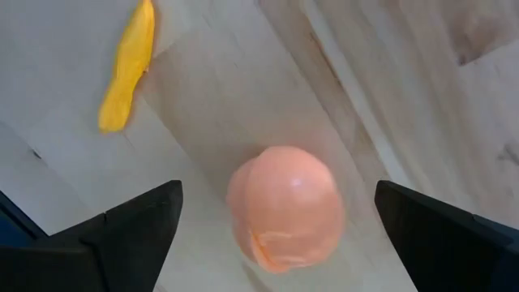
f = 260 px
tool-frame move to the orange ball = left 0.0 cm; down 0.3 cm; back 0.4 cm
